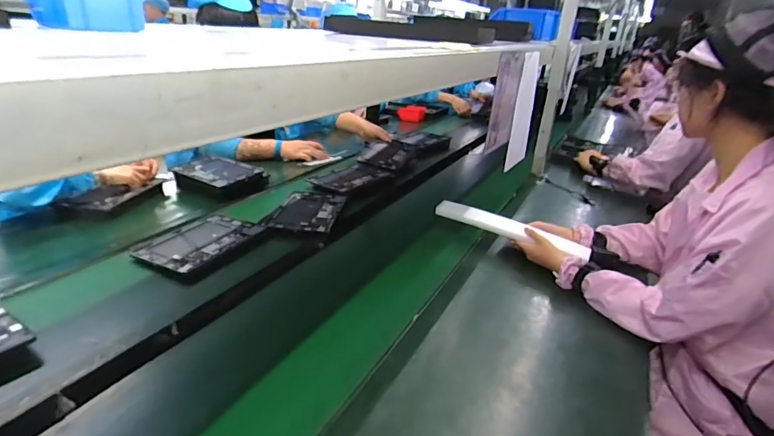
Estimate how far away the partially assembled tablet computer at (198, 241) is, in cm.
103.9
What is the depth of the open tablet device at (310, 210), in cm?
123.4
